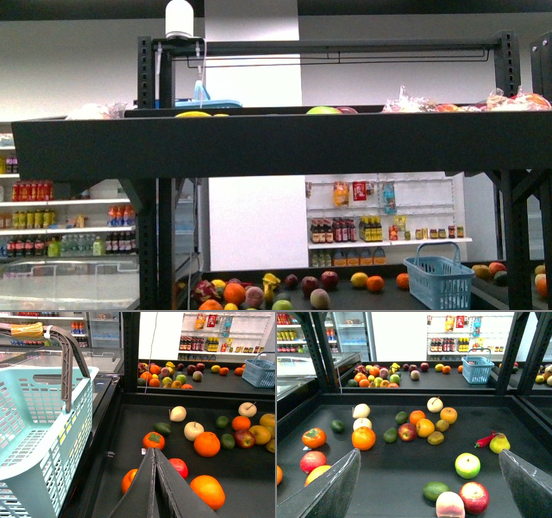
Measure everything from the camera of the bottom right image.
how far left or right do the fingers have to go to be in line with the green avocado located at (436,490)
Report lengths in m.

right by 0.055 metres

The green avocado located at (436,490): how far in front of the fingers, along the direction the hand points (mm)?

about 248 millimetres

